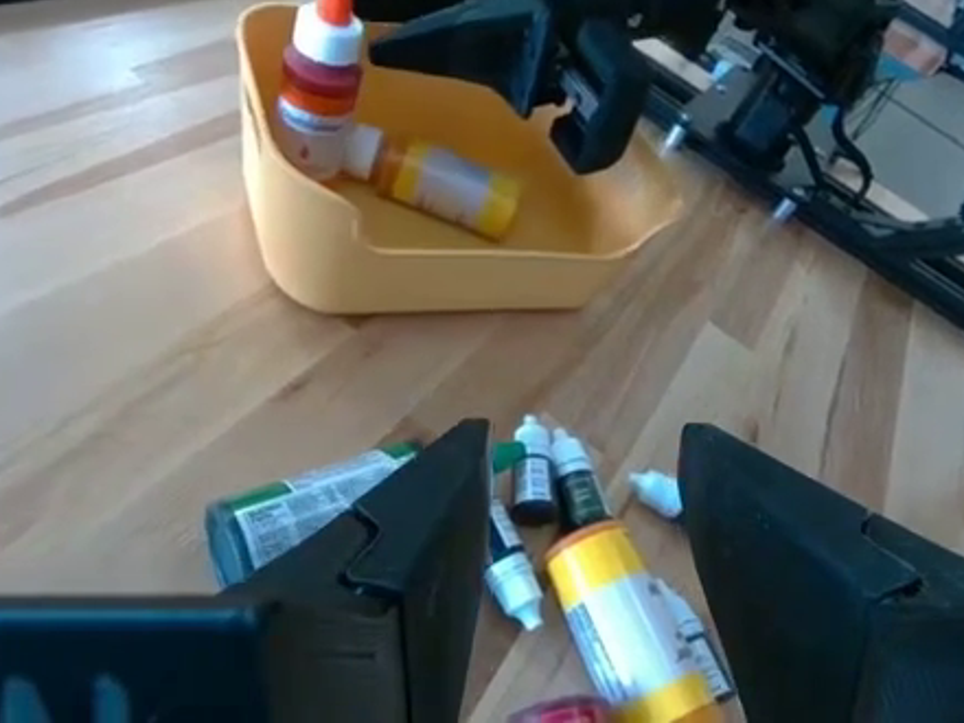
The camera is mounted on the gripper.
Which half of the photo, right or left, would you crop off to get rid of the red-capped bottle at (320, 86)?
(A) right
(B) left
(B)
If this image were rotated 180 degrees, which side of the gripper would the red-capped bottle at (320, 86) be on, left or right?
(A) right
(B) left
(A)
